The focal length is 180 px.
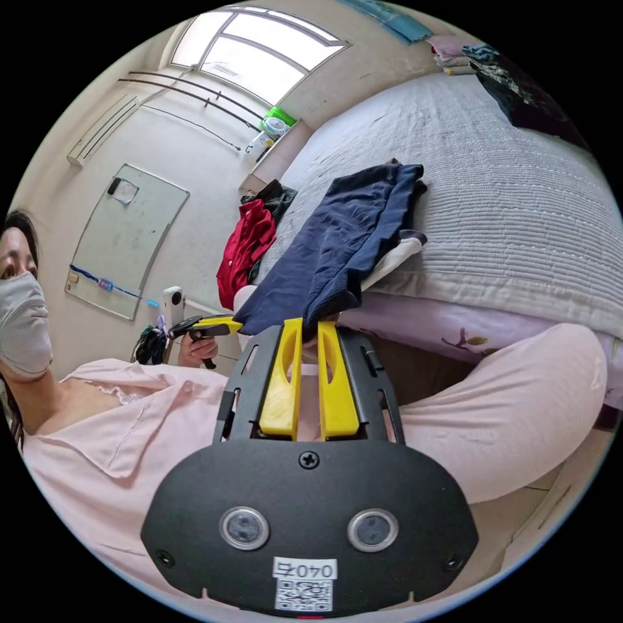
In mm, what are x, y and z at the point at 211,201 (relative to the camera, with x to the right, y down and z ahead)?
(-914, -1078, 1330)

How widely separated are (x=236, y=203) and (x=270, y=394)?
1941 mm

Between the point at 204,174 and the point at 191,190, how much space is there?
0.21 m

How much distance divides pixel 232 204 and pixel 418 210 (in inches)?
69.45

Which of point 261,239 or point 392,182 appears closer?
point 392,182

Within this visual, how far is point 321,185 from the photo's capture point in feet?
2.02

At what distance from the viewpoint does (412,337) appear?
0.825 feet

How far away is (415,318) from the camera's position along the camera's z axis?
23.5 centimetres

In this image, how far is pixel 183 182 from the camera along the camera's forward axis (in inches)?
44.12

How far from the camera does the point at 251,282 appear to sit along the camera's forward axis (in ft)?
2.45

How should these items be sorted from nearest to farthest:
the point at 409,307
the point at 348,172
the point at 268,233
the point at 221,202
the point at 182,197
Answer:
the point at 409,307, the point at 348,172, the point at 268,233, the point at 182,197, the point at 221,202

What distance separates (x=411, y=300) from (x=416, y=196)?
0.21 meters

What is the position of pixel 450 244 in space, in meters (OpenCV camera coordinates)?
(0.203, -0.107, 0.205)

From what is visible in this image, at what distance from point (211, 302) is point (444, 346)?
5.618 ft

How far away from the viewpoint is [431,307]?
0.22 meters

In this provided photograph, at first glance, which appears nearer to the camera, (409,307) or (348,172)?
(409,307)

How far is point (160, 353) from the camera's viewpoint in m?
1.05

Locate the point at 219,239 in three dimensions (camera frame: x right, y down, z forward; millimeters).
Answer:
(-837, -727, 1459)

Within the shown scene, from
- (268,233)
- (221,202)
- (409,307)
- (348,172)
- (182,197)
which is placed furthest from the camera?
(221,202)

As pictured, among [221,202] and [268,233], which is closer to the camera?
[268,233]

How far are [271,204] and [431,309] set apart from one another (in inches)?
33.79

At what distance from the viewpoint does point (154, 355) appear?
3.381ft

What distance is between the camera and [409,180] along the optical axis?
0.24 m
